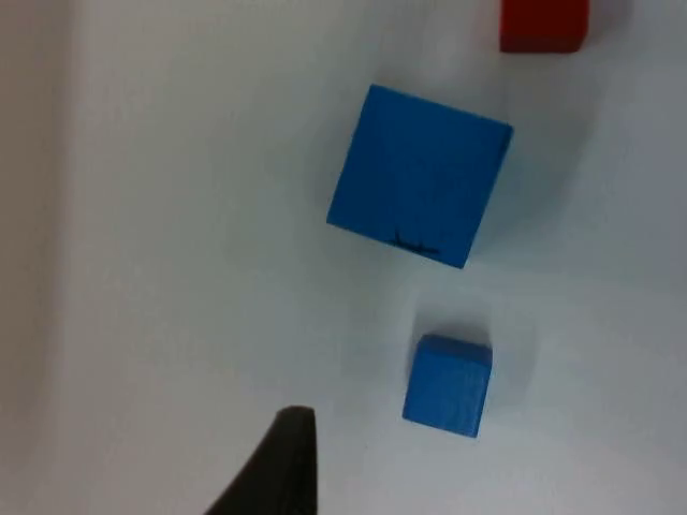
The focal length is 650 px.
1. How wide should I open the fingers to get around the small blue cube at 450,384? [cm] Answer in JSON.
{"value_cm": 3.1}
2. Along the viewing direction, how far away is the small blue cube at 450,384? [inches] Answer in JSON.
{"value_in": 10.1}
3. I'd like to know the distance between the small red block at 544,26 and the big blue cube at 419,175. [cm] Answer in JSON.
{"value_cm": 7.4}
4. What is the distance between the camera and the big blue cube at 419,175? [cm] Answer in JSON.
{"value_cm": 23.4}
